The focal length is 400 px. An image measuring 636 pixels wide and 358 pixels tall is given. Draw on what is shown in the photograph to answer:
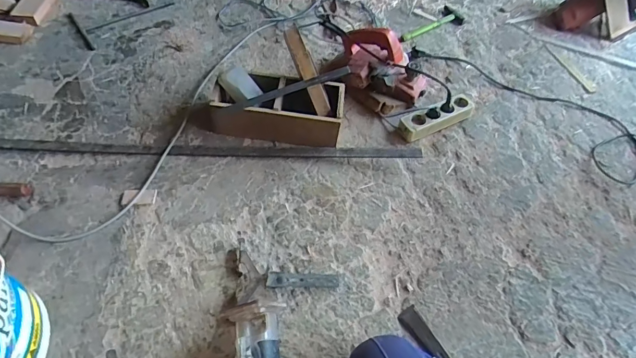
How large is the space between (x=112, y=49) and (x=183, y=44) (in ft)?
0.636

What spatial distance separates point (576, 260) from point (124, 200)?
0.946 metres

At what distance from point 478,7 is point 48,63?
131.0cm

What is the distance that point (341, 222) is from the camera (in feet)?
2.821

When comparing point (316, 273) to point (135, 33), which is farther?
point (135, 33)

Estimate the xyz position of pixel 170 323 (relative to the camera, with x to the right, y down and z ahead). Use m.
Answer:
(-0.263, 0.258, 0.716)

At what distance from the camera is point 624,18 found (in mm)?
1200

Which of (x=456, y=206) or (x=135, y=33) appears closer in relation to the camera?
(x=456, y=206)

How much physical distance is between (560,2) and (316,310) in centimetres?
125.7

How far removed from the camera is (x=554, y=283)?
79.6 cm

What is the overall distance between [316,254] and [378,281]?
13.4 cm

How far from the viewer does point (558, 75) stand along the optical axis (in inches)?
44.81

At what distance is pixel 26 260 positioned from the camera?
0.768 meters

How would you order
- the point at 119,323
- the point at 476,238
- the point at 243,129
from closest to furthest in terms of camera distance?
the point at 119,323
the point at 476,238
the point at 243,129

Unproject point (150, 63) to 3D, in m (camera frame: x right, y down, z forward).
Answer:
(-0.456, -0.315, 1.095)

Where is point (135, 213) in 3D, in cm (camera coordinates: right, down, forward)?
(-37.5, 7.1, 82.3)

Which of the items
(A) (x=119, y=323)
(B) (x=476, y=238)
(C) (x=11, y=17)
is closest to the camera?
(A) (x=119, y=323)

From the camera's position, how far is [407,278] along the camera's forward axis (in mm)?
802

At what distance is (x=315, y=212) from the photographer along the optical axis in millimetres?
865

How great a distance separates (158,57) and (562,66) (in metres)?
1.167

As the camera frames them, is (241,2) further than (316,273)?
Yes

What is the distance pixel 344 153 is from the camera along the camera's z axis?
3.059ft

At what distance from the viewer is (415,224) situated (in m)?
0.877
